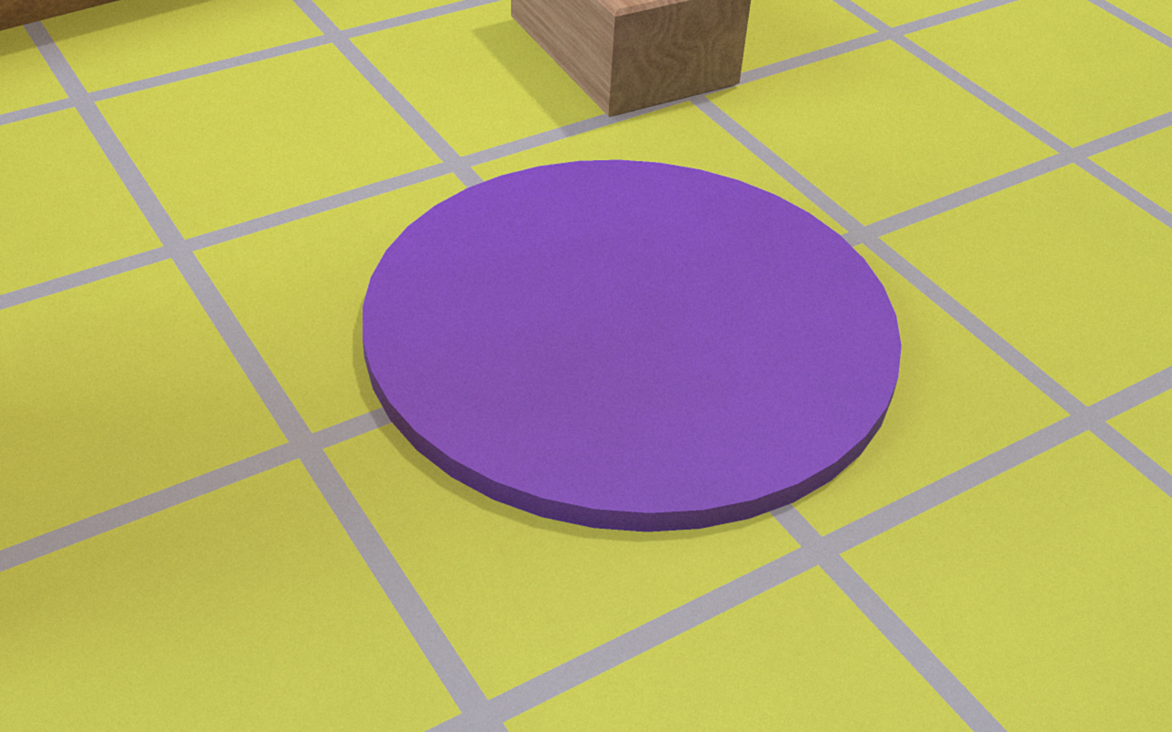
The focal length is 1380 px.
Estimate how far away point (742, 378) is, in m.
0.210
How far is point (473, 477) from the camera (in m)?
0.195
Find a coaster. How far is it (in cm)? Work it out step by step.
Position in the image: (630, 345)
Endpoints: (363, 325), (899, 365)
Apparent span = √((899 − 363)² + (365 − 325)²) = 537 px
Physical span ≈ 8.3 cm
Distance = focal length × physical span / apparent span = 1380 × 8.3 / 537 = 21.3 cm
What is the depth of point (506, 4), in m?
0.302
